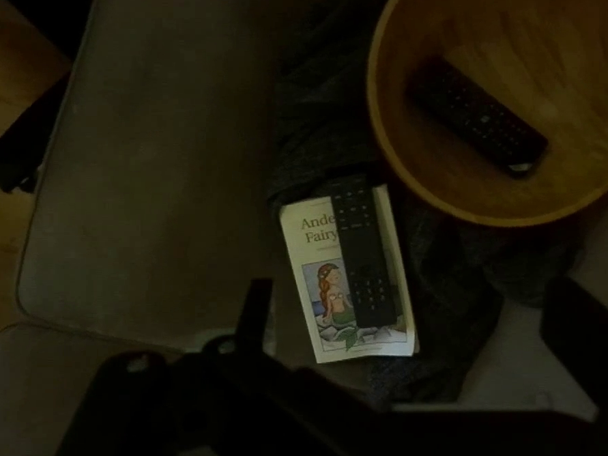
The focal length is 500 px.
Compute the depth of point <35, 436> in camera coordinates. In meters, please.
0.613 meters
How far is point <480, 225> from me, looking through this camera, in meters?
0.512 meters
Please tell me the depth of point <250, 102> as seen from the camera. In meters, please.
0.612 meters
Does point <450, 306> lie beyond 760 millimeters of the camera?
no
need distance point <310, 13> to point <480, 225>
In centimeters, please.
29.0 centimeters
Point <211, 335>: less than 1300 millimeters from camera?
yes
